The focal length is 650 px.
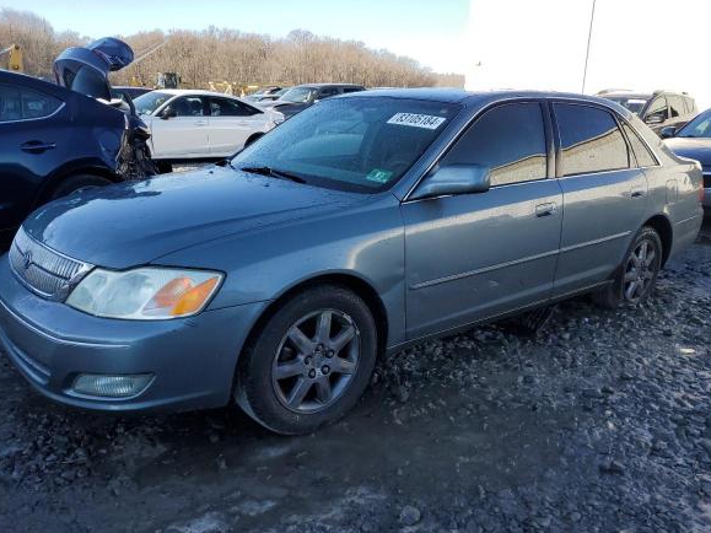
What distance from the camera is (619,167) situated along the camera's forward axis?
431 centimetres

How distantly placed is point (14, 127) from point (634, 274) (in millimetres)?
4801

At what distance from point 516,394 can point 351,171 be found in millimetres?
1470

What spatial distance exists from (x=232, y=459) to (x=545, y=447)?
140 cm

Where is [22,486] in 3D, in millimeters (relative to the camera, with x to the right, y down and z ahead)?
(-1289, 854, 2529)

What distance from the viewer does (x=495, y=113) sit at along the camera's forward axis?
363cm

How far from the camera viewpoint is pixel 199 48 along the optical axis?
7631 cm

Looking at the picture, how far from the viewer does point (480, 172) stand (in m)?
3.19

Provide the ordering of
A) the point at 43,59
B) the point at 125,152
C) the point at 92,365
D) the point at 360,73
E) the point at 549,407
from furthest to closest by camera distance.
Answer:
the point at 360,73 > the point at 43,59 > the point at 125,152 > the point at 549,407 > the point at 92,365

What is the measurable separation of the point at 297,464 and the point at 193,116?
991 centimetres

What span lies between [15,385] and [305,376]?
1.54m

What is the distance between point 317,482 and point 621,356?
2257mm

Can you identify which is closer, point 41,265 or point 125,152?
point 41,265

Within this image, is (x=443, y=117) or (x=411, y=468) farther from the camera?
(x=443, y=117)

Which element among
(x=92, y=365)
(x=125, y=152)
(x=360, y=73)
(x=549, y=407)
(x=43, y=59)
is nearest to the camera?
(x=92, y=365)

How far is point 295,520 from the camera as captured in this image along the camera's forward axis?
7.93 feet

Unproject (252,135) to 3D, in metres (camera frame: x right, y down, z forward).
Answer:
(-1.98, -2.52, 12.44)

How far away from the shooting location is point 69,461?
269 cm

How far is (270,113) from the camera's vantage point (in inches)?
517

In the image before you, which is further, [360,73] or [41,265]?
[360,73]

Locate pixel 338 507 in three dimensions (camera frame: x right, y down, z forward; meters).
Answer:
(-0.07, 0.93, 2.49)

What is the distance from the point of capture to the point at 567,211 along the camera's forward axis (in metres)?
3.83

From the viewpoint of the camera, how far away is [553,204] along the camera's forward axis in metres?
3.74
